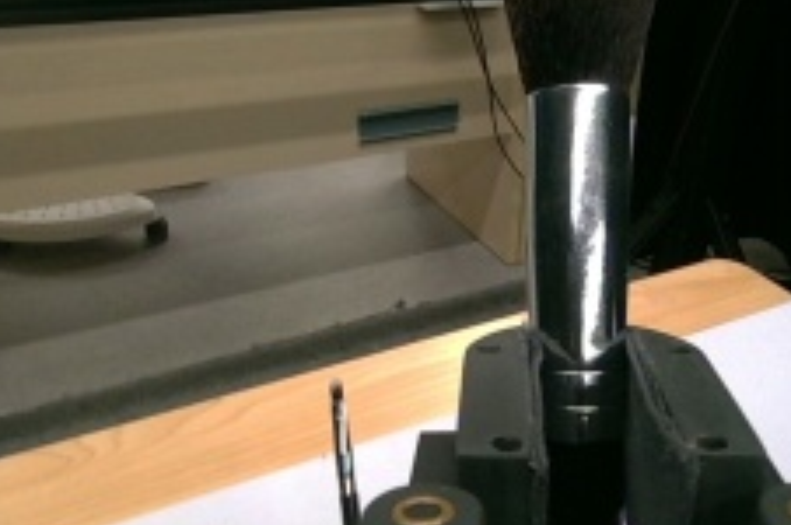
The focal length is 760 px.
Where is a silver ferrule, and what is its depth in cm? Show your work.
Position in the image: (579, 113)
Edge pixels: (579, 85), (579, 439)
Size in pixels = 439 - 85 = 354 px
True size ≈ 4.2 cm
Distance = focal length * true size / size in pixels = 760 * 4.2 / 354 = 9.0 cm
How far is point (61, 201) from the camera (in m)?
1.254
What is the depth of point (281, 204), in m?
2.011
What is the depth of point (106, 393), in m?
1.360
